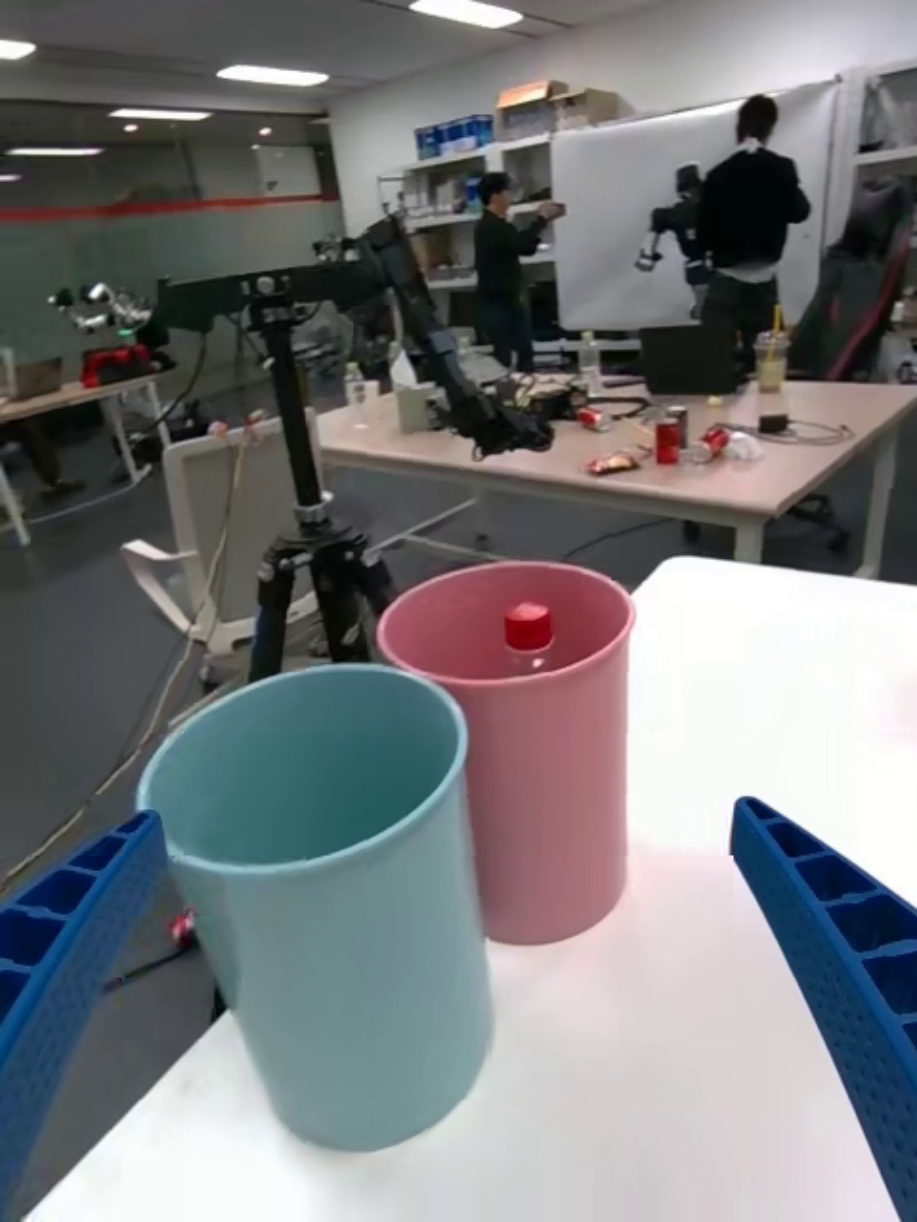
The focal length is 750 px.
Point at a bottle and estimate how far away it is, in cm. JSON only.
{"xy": [530, 634], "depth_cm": 49.7}
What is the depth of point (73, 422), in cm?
606.1
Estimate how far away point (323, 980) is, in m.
0.341
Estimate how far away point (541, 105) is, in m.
6.274
